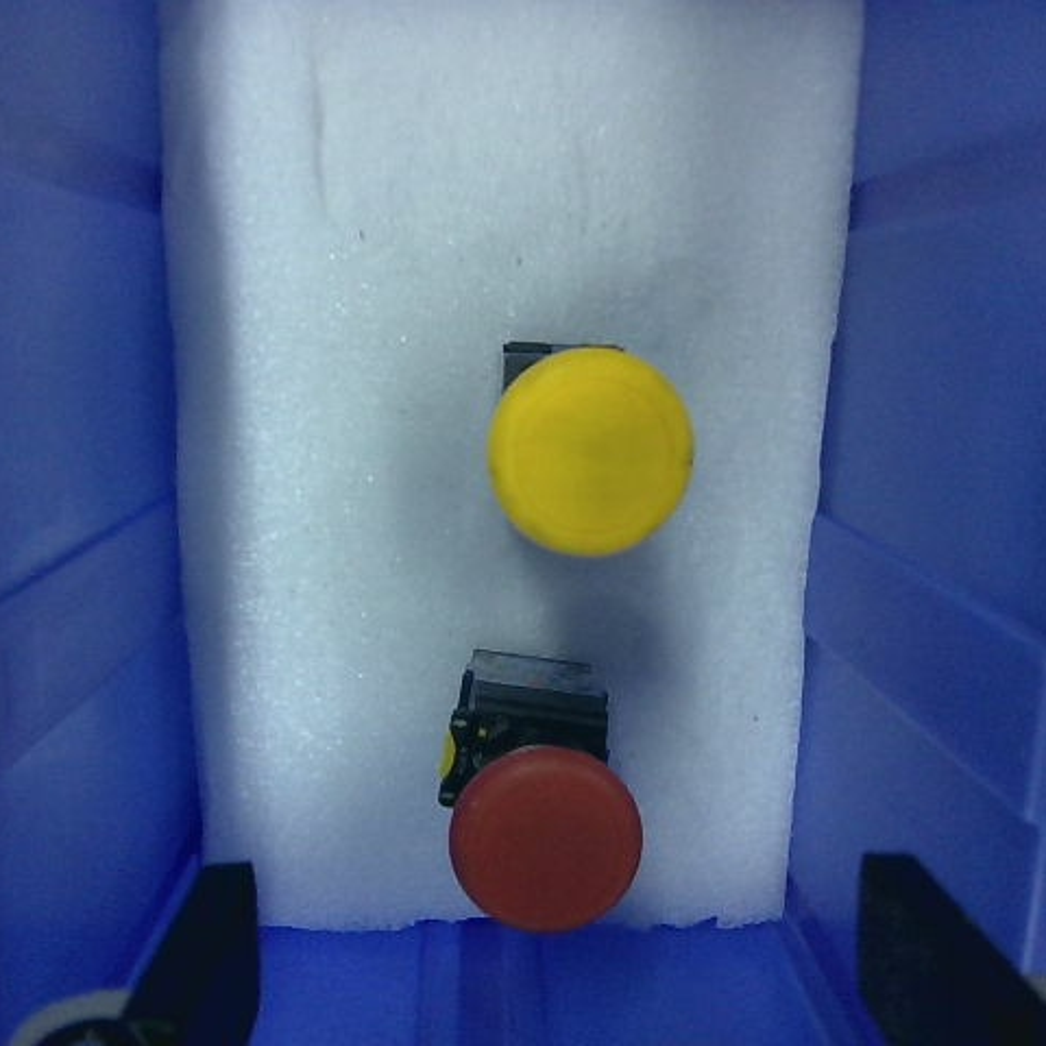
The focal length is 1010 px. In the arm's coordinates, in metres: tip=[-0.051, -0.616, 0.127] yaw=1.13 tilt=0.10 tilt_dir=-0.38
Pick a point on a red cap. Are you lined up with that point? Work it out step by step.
Red cap: at (545, 822)
Going straight down, the gripper lands at: (538, 810)
Error right in the picture ≈ 0.002 m
Error up in the picture ≈ -0.001 m
Picture right, in the arm's axes = (cos(yaw), sin(yaw)) = (cos(1.13), sin(1.13)) = (0.427, 0.904)
Picture up, in the arm's axes = (-sin(yaw), cos(yaw)) = (-0.904, 0.427)
Move = error right × picture right + error up × picture up = 0.002 × (0.427, 0.904) + (-0.001) × (-0.904, 0.427) = (0.002, 0.001) m
New position = tip + move = (-0.051, -0.616) + (0.002, 0.001) = (-0.049, -0.615) m
Length of the move = √(0.002² + 0.001²) = 0.002 m
Lined up (within 0.02 m)? 0.002 < 0.02, so yes
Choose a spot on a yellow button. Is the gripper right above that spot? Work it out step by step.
Yellow button: at (589, 434)
Going straight down, the gripper lands at: (538, 810)
Error right in the picture ≈ 0.009 m
Error up in the picture ≈ 0.070 m
Picture right, in the arm's axes = (cos(yaw), sin(yaw)) = (cos(1.13), sin(1.13)) = (0.427, 0.904)
Picture up, in the arm's axes = (-sin(yaw), cos(yaw)) = (-0.904, 0.427)
Move = error right × picture right + error up × picture up = 0.009 × (0.427, 0.904) + 0.070 × (-0.904, 0.427) = (-0.059, 0.038) m
New position = tip + move = (-0.051, -0.616) + (-0.059, 0.038) = (-0.110, -0.578) m
Length of the move = √((-0.059)² + 0.038²) = 0.070 m
Lined up (within 0.02 m)? 0.070 ≥ 0.02, so no
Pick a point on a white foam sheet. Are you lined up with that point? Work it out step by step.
White foam sheet: at (410, 186)
Going straight down, the gripper lands at: (538, 810)
Error right in the picture ≈ -0.025 m
Error up in the picture ≈ 0.120 m
Picture right, in the arm's axes = (cos(yaw), sin(yaw)) = (cos(1.13), sin(1.13)) = (0.427, 0.904)
Picture up, in the arm's axes = (-sin(yaw), cos(yaw)) = (-0.904, 0.427)
Move = error right × picture right + error up × picture up = -0.025 × (0.427, 0.904) + 0.120 × (-0.904, 0.427) = (-0.119, 0.029) m
New position = tip + move = (-0.051, -0.616) + (-0.119, 0.029) = (-0.170, -0.587) m
Length of the move = √((-0.119)² + 0.029²) = 0.122 m
Lined up (within 0.02 m)? 0.122 ≥ 0.02, so no
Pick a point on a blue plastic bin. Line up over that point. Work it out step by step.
Blue plastic bin: at (996, 426)
Going straight down, the gripper lands at: (538, 810)
Error right in the picture ≈ 0.085 m
Error up in the picture ≈ 0.069 m
Picture right, in the arm's axes = (cos(yaw), sin(yaw)) = (cos(1.13), sin(1.13)) = (0.427, 0.904)
Picture up, in the arm's axes = (-sin(yaw), cos(yaw)) = (-0.904, 0.427)
Move = error right × picture right + error up × picture up = 0.085 × (0.427, 0.904) + 0.069 × (-0.904, 0.427) = (-0.026, 0.106) m
New position = tip + move = (-0.051, -0.616) + (-0.026, 0.106) = (-0.077, -0.510) m
Length of the move = √((-0.026)² + 0.106²) = 0.109 m
Lined up before moving (within 0.02 m)? 0.109 ≥ 0.02, so no
